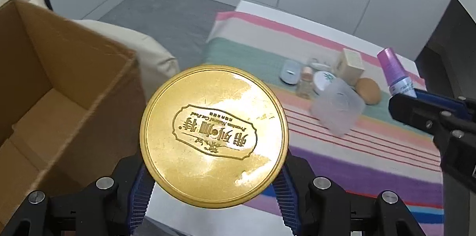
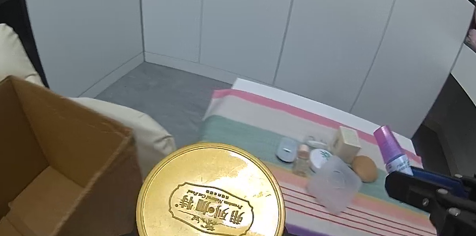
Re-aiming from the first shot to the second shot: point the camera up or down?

up

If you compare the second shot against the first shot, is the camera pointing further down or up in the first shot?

down

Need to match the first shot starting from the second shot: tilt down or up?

down

